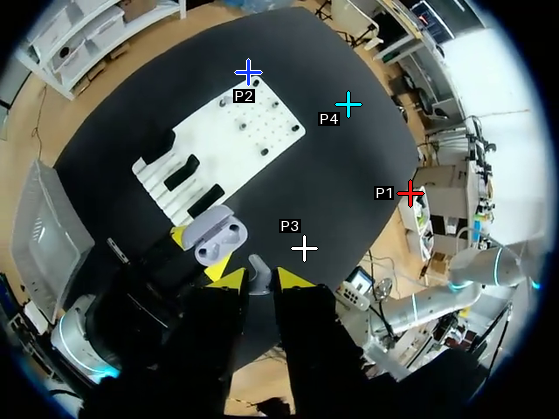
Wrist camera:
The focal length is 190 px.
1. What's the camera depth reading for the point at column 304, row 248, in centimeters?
35.8 cm.
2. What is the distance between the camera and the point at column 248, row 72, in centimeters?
30.5 cm.
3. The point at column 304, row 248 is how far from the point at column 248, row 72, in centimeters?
37.9 cm.
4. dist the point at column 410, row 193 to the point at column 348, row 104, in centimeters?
139.3 cm.
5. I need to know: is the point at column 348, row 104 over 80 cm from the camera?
No.
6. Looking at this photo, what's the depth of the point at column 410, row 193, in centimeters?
127.7 cm.
